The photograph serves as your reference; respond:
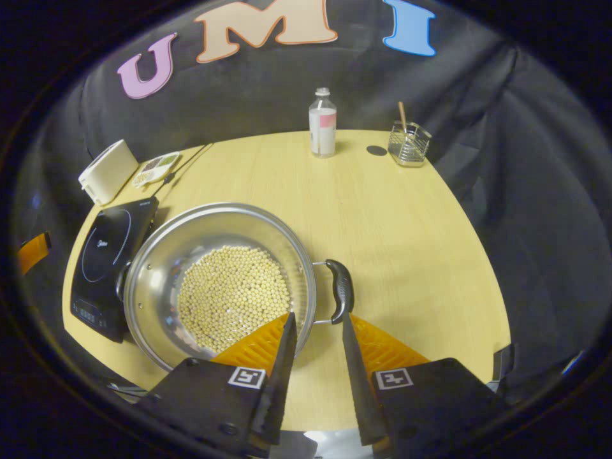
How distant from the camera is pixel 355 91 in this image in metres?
0.44

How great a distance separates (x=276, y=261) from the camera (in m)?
0.30

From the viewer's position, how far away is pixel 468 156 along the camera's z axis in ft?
1.83

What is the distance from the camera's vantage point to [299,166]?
0.46 m

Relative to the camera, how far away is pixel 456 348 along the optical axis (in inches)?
7.51

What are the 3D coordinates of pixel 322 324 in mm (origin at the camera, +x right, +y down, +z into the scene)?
(21, 145, 248)

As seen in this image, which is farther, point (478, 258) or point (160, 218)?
point (160, 218)

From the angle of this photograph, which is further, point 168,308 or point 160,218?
point 160,218

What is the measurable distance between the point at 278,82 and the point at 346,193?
406mm

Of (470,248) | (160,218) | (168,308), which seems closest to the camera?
(168,308)

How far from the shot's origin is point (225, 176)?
45.6cm

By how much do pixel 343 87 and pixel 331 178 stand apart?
1.079 feet

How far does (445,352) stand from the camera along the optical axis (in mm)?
192

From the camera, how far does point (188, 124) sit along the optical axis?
0.49 metres

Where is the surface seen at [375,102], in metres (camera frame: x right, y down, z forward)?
(0.193, -0.427, 0.471)

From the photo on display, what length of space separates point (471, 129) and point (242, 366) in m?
0.90

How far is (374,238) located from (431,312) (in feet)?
0.54
